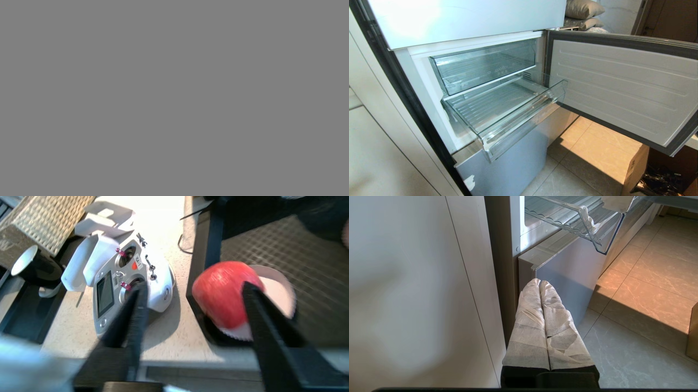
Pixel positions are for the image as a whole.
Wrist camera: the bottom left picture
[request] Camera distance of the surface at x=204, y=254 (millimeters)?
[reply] 325 mm
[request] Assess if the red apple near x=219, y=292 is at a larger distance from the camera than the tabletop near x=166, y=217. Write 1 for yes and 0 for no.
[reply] 0
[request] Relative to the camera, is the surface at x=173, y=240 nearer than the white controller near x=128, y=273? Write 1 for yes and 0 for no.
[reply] 0
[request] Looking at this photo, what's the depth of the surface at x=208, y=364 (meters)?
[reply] 0.271 m
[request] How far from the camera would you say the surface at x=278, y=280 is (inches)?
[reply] 9.9 in
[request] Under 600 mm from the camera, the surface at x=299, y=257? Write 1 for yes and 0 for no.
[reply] 1
